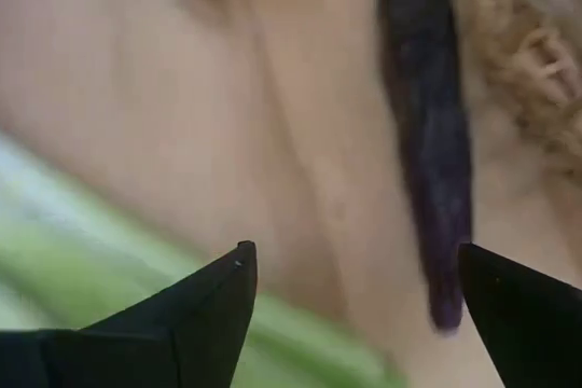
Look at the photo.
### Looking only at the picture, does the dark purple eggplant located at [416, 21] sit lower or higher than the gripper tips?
Higher.

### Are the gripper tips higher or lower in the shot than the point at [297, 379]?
Higher.

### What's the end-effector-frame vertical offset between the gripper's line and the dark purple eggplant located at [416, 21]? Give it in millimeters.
77 millimeters up.

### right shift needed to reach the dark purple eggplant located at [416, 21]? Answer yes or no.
Yes.

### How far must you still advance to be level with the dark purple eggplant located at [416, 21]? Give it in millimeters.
Around 103 millimeters.

